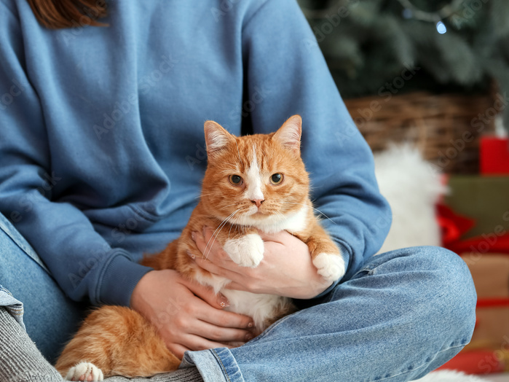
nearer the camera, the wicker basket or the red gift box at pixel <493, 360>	The red gift box
